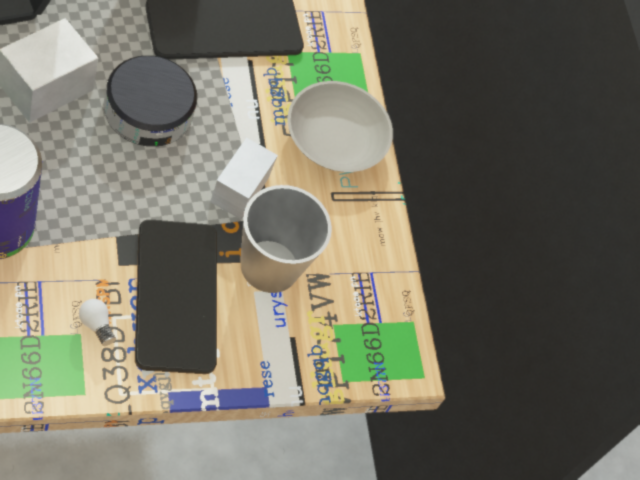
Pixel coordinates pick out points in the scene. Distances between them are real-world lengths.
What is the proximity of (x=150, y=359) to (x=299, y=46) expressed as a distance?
0.379m

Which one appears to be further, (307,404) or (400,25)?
(400,25)

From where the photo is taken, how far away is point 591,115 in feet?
4.657

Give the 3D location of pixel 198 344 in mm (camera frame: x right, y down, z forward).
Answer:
(-105, 91, 1216)

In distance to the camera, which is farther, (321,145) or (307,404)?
(321,145)

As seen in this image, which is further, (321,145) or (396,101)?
(396,101)

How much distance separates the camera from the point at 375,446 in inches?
83.56

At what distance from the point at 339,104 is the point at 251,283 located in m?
0.223

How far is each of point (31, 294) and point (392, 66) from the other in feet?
3.027

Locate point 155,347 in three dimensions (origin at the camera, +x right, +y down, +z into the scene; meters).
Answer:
(-0.141, 0.092, 1.206)

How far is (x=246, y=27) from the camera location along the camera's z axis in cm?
139.8

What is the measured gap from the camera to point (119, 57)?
4.445 ft

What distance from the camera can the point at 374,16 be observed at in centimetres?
208.7

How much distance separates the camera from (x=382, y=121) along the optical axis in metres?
1.370

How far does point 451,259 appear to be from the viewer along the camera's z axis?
1803mm

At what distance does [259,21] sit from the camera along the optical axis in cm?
140.6

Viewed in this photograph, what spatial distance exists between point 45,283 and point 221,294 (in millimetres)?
155
